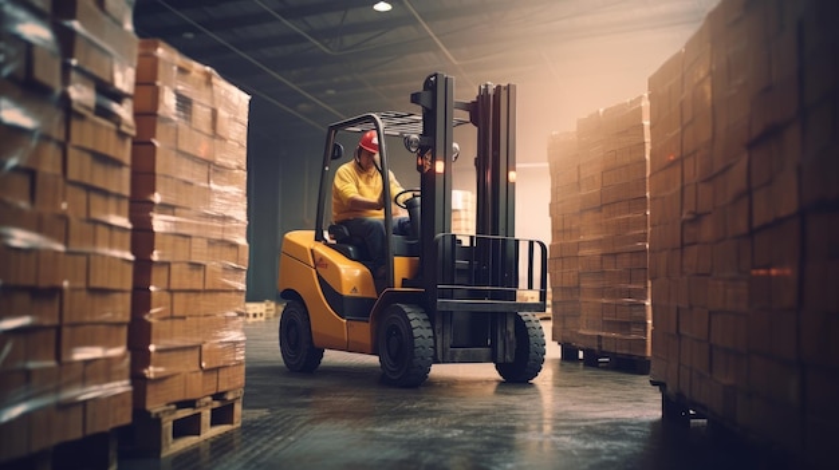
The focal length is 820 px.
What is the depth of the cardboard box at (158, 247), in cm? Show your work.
Endpoints: (132, 245), (191, 247)
Real size ≈ 23.8 cm
Apparent size = √((191 − 132)² + (247 − 245)²) = 59 px
Distance from the camera = focal length × real size / apparent size = 820 × 23.8 / 59 = 330.8 cm
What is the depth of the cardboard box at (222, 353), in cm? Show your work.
Endpoints: (200, 356), (244, 352)
Real size ≈ 20.6 cm
Apparent size = √((244 − 200)² + (356 − 352)²) = 44 px
Distance from the camera = focal length × real size / apparent size = 820 × 20.6 / 44 = 383.9 cm
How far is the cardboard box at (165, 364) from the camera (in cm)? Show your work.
Endpoints: (132, 364), (200, 361)
Real size ≈ 27.4 cm
Apparent size = √((200 − 132)² + (364 − 361)²) = 68 px
Distance from the camera = focal length × real size / apparent size = 820 × 27.4 / 68 = 330.4 cm
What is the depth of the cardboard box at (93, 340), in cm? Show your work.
Endpoints: (60, 343), (126, 340)
Real size ≈ 22.2 cm
Apparent size = √((126 − 60)² + (343 − 340)²) = 66 px
Distance from the camera = focal length × real size / apparent size = 820 × 22.2 / 66 = 275.8 cm
